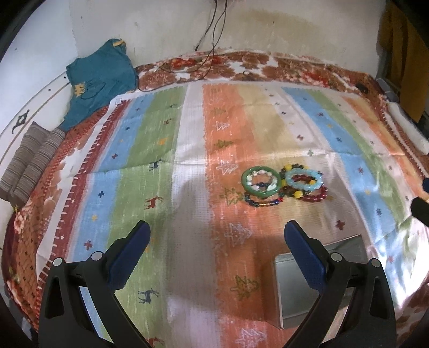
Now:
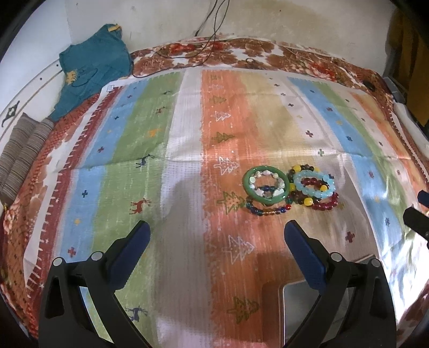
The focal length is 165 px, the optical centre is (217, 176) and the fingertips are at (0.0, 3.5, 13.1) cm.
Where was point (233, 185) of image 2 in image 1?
[233, 182]
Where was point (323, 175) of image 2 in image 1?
[311, 171]
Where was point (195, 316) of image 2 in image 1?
[201, 294]
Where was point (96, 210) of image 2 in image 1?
[113, 207]
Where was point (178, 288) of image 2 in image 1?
[187, 268]
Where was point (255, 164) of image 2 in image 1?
[251, 165]
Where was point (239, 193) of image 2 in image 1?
[238, 189]
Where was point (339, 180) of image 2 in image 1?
[328, 176]
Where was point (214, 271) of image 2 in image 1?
[218, 252]
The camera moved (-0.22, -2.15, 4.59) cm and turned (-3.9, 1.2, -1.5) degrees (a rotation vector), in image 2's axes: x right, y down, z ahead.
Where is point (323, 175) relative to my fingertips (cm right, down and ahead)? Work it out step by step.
Match in image 1: (311, 171)
Lens distortion: too large to triangulate
Depth by eye: about 23.6 cm
Right of the camera: about 17.8 cm
Down from the camera: about -0.2 cm
Offset = (right, down, depth) - fingertips = (17.8, -0.2, 23.6) - (0.0, 3.5, 13.1) = (17.8, -3.7, 10.5) cm
Would closing now pinch that exact spot? no
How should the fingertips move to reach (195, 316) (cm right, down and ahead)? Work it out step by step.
Match in image 1: (201, 294)
Lens distortion: too large to triangulate
Depth by eye: about 14.0 cm
Right of the camera: about -2.6 cm
Down from the camera: about 16.4 cm
Offset = (right, down, depth) - fingertips = (-2.6, 16.4, 14.0) - (0.0, 3.5, 13.1) = (-2.6, 12.9, 0.9) cm
Would closing now pinch that exact spot? no
